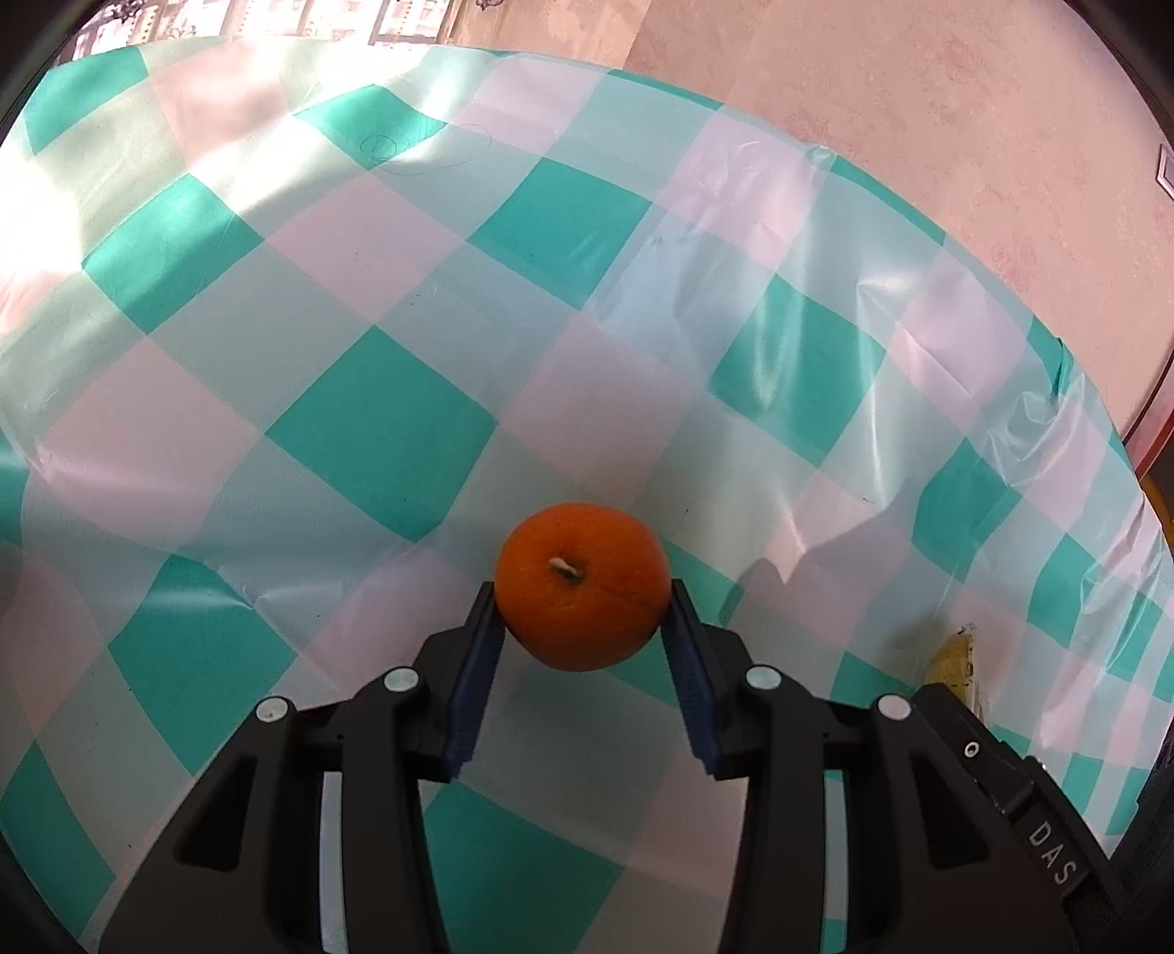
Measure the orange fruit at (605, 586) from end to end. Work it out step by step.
Physical size ~ 4.2 cm
Opposite edges: (494, 586), (670, 586)
Apparent size = 670 - 494 = 176 px
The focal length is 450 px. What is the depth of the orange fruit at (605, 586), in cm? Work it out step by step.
Distance from the camera = focal length * physical size / apparent size = 450 * 4.2 / 176 = 10.7 cm
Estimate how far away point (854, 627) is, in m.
0.163
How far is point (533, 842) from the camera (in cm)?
9.5
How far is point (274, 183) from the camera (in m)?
0.115
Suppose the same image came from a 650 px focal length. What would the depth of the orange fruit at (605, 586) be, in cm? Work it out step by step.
Distance from the camera = focal length * physical size / apparent size = 650 * 4.2 / 176 = 15.5 cm
